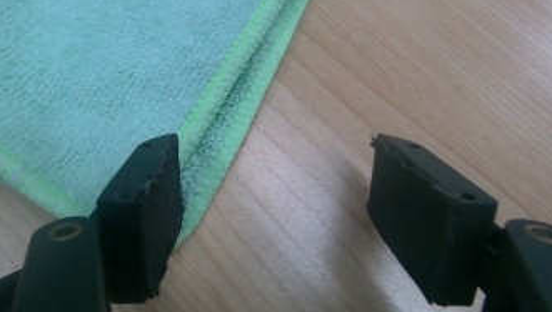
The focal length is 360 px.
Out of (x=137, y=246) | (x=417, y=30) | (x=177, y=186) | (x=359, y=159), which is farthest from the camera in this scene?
(x=417, y=30)

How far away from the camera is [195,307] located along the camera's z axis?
0.099 meters

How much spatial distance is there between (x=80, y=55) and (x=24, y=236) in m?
0.061

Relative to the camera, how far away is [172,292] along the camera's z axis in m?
0.099

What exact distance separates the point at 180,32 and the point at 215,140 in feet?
0.145

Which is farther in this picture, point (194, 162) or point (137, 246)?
point (194, 162)

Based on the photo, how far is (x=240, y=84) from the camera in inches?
4.81

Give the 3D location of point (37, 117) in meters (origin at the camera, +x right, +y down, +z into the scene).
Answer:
(-0.067, -0.011, 0.095)

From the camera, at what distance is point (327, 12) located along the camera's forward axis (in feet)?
0.460

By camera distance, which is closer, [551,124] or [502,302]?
[502,302]

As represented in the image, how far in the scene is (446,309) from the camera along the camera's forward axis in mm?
106

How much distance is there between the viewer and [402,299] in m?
0.106

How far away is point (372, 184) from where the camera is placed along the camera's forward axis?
0.313ft

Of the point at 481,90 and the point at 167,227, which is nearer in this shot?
the point at 167,227

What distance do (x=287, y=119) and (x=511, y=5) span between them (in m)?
0.106

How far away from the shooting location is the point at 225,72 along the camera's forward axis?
11.9cm

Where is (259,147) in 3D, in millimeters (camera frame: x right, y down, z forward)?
(-6, -3, 117)

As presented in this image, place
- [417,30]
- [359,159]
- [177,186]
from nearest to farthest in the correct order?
[177,186], [359,159], [417,30]

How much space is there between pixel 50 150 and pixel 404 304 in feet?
0.348

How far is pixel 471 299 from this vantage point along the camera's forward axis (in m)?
0.074

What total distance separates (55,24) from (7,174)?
0.194 ft

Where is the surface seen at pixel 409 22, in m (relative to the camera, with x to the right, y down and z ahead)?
(0.051, -0.052, 0.142)
